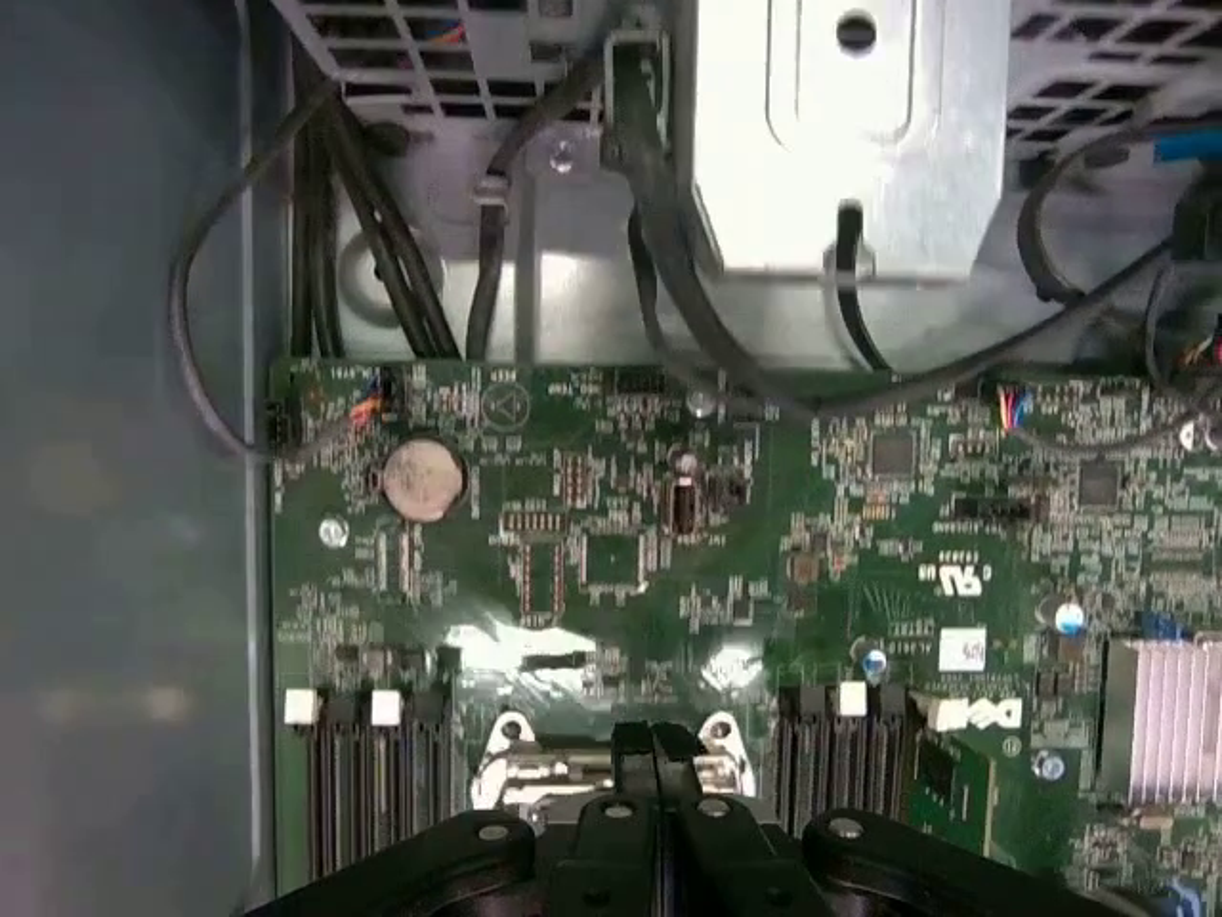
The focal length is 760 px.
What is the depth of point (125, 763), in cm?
13.7
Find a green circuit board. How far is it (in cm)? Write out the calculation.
Pixel: (711, 562)
Endpoints: (272, 556), (1106, 645)
Span in pixels = sqrt((1106 - 272)**2 + (645 - 556)**2) = 839 px
Physical span ~ 22.6 cm
Depth = focal length * physical span / span in pixels = 760 * 22.6 / 839 = 20.5 cm
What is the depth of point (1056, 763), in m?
0.207
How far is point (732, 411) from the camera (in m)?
0.198
